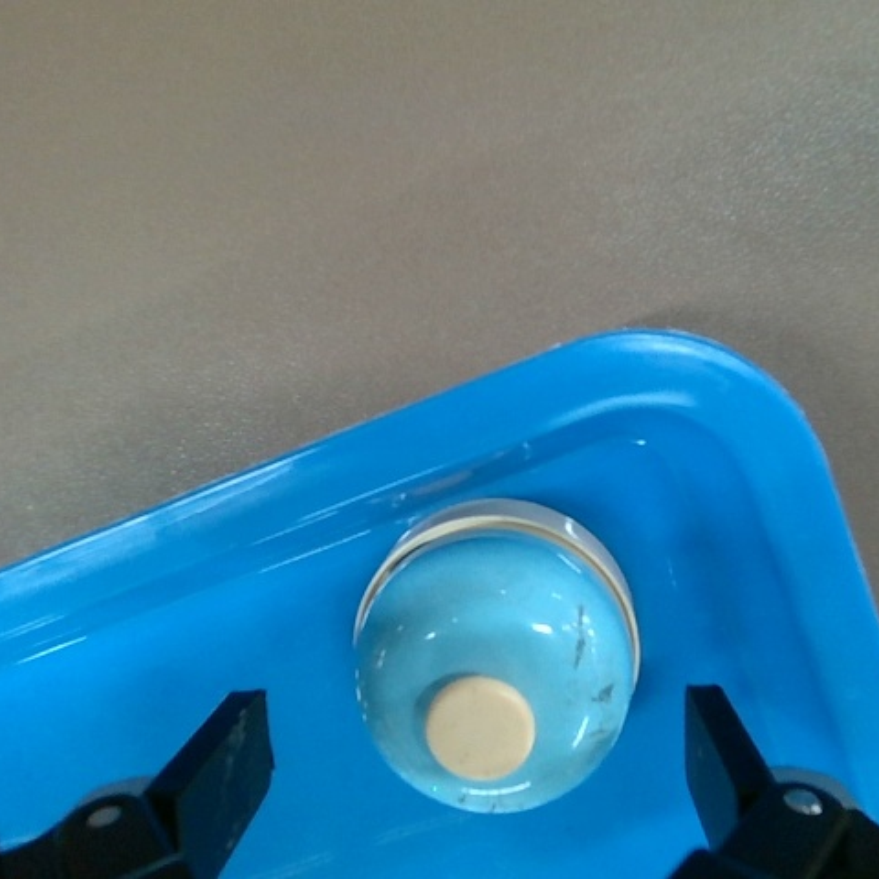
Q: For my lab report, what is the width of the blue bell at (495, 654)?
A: 57 mm
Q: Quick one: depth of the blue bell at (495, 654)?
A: 129 mm
